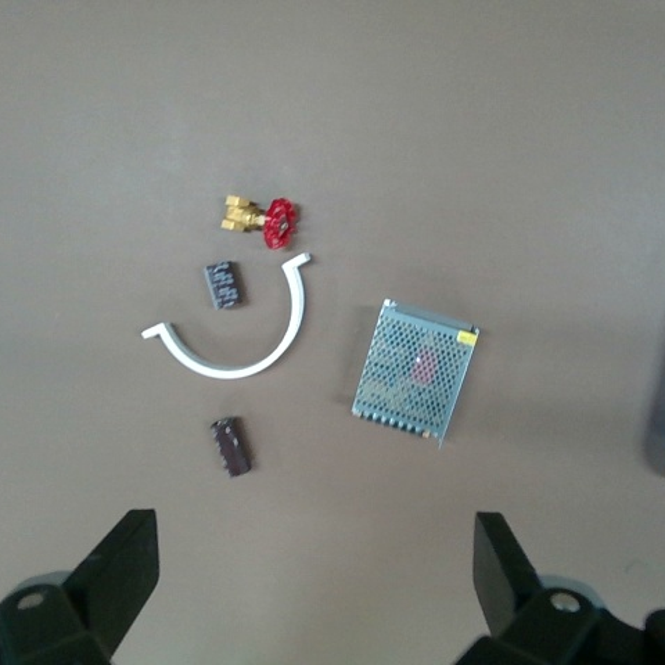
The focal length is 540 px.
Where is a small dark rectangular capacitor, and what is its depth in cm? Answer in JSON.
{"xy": [230, 448], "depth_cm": 59.3}
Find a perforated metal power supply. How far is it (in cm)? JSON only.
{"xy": [414, 369], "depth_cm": 54.5}
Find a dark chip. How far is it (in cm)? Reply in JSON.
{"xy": [225, 283], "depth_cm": 56.1}
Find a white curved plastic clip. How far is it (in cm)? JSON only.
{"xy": [250, 365], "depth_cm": 59.6}
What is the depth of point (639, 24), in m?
0.508
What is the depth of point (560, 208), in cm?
54.1
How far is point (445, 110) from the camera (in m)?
0.536
